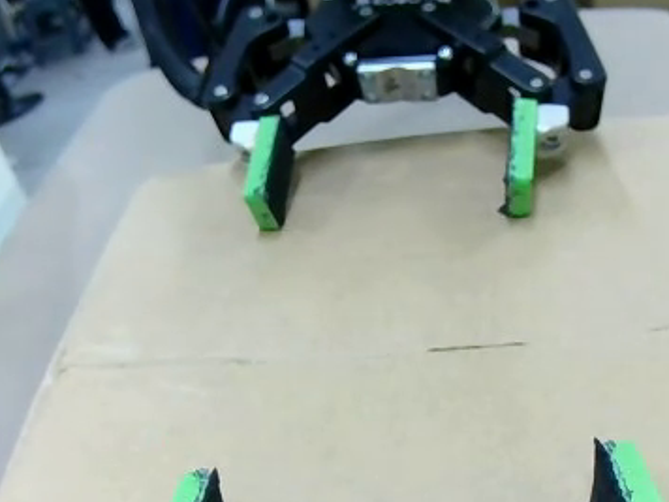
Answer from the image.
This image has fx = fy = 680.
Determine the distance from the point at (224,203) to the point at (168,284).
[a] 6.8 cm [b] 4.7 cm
b
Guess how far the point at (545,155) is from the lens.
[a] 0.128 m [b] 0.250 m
b
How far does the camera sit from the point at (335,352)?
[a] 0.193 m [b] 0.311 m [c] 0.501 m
a
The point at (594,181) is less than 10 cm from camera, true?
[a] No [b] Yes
a
